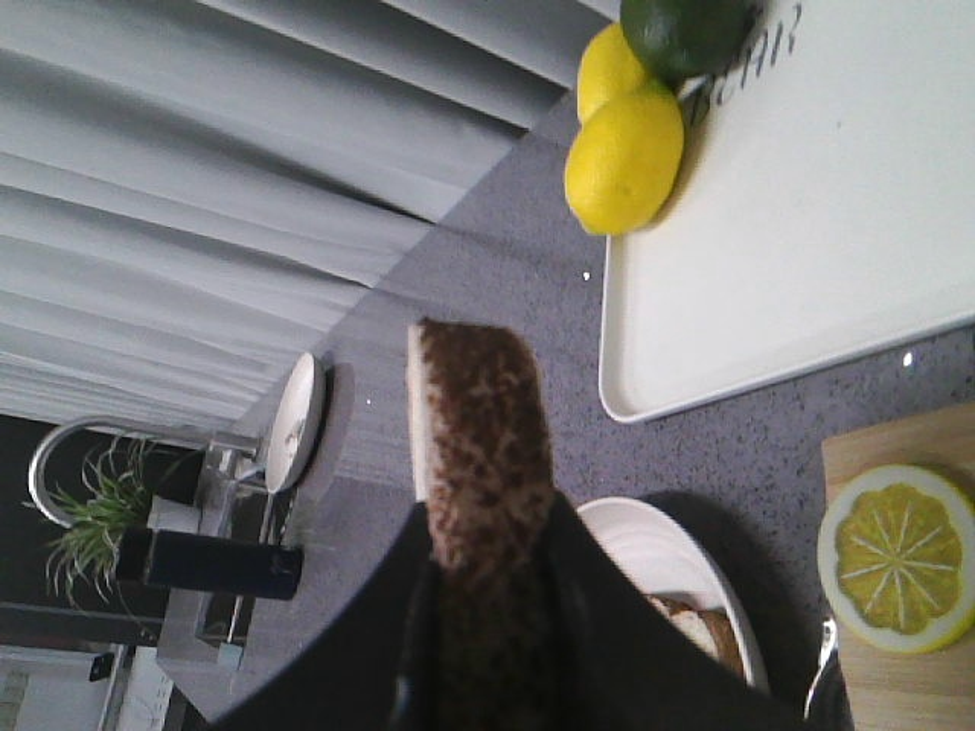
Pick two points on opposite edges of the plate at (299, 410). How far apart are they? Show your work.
True span ≈ 19.0 cm
Edges: (276, 490), (316, 361)
Apparent span = √((316 - 276)² + (490 - 361)²) = 135 px
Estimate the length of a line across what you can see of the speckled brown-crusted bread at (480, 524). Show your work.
True span ≈ 1.5 cm
Edges: (430, 529), (545, 519)
Apparent span = √((545 - 430)² + (529 - 519)²) = 115 px
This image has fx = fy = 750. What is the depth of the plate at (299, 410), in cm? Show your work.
Distance = focal length × true span / apparent span = 750 × 19.0 / 135 = 105.6 cm
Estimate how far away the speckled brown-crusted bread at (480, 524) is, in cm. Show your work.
Distance = focal length × true span / apparent span = 750 × 1.5 / 115 = 9.8 cm
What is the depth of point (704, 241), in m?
0.40
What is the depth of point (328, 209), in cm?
83.5
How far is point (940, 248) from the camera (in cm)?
27.6
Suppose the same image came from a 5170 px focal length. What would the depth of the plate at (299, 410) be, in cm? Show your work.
Distance = focal length × true span / apparent span = 5170 × 19.0 / 135 = 727.6 cm
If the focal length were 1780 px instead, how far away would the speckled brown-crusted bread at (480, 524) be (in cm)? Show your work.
Distance = focal length × true span / apparent span = 1780 × 1.5 / 115 = 23.2 cm
